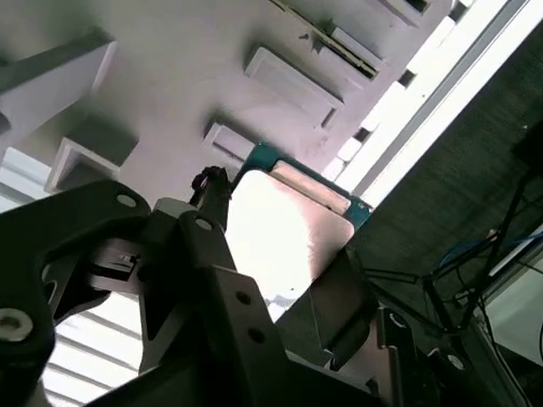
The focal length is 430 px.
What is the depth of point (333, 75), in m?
0.237
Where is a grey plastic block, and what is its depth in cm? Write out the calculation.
Pixel: (268, 69)
Edges: (252, 58), (333, 116)
Apparent size = sqrt((333 - 252)**2 + (116 - 58)**2) = 100 px
Real size ~ 5.5 cm
Distance from the camera = focal length * real size / apparent size = 430 * 5.5 / 100 = 23.6 cm
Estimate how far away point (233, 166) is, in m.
0.272
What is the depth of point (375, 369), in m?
0.103
